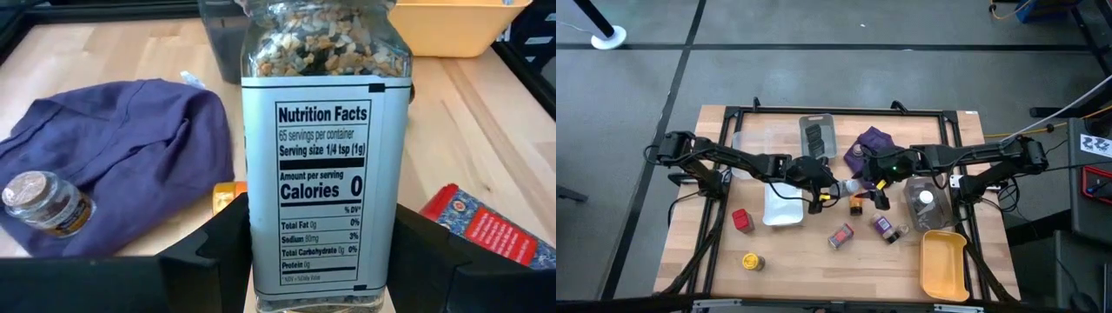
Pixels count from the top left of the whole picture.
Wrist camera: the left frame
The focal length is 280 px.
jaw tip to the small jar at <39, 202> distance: 223 millimetres
